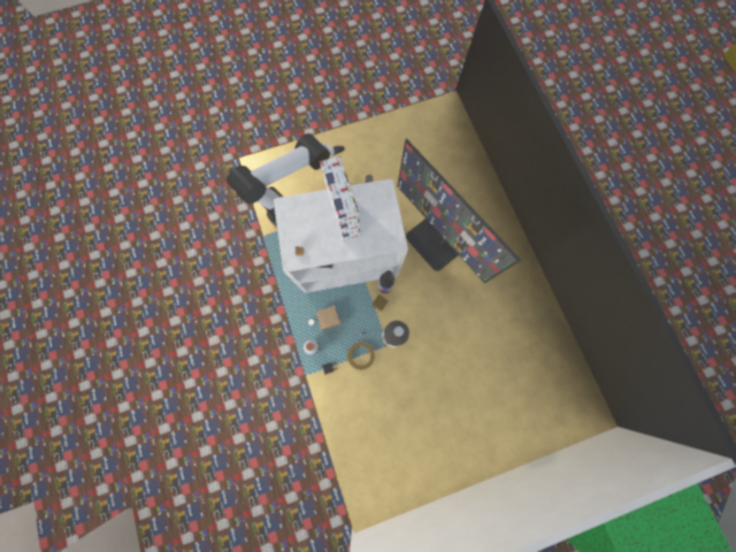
(1) Give me the direct distance from the box at (342,198) to the monitor at (449,222).
Solution: About 0.50 metres
(2) Which is closer to the camera if you compare the monitor at (449,222) and the box at (342,198)?
Solution: The box
(3) Check which of the surface at (290,170) and the surface at (435,306) is farther from the camera.
Solution: The surface at (435,306)
